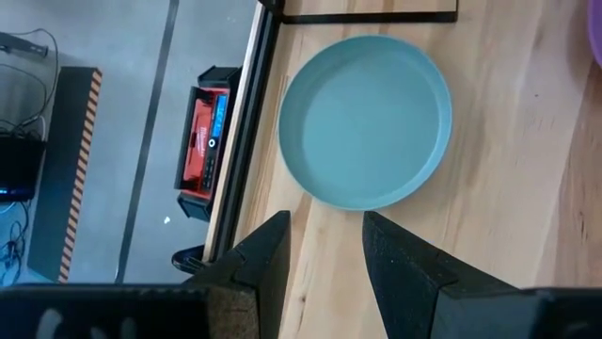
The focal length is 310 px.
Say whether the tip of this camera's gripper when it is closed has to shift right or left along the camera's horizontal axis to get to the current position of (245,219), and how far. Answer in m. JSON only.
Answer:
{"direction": "left", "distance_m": 0.084}

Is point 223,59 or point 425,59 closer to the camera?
point 425,59

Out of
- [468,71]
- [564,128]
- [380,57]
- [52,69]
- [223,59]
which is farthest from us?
[52,69]

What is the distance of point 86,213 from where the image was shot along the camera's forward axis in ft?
6.506

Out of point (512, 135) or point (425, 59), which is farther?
point (425, 59)

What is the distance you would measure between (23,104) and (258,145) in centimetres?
296.8

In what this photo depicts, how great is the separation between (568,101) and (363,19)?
0.701 feet

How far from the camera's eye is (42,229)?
7.161ft

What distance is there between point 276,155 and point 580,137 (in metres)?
0.298

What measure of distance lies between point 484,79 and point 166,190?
5.477ft

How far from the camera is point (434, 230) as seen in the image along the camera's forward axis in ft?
0.986

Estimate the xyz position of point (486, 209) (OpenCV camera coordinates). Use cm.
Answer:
(17.1, 3.5, 28.2)

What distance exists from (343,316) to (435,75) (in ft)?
0.883

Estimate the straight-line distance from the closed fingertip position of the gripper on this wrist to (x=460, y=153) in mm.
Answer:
237

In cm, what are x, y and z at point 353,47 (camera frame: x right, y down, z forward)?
(5.5, -13.7, 33.6)

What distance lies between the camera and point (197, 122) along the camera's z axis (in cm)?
103.1

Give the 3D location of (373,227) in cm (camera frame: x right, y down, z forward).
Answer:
(2.1, 1.6, 9.1)

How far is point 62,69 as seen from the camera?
2.198 meters

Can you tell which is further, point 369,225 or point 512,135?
point 512,135

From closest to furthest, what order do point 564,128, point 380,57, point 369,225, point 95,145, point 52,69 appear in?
point 369,225 → point 564,128 → point 380,57 → point 95,145 → point 52,69

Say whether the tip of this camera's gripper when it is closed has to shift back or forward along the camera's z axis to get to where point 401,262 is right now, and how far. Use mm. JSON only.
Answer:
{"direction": "back", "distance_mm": 35}

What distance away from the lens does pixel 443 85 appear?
0.946 ft

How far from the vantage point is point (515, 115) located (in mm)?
277

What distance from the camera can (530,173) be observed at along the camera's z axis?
26.9 cm

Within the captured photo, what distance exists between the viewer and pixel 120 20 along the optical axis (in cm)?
195.7

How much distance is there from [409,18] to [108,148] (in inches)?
82.50

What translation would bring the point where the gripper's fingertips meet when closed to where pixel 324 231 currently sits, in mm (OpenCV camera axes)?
(14, 49, 240)
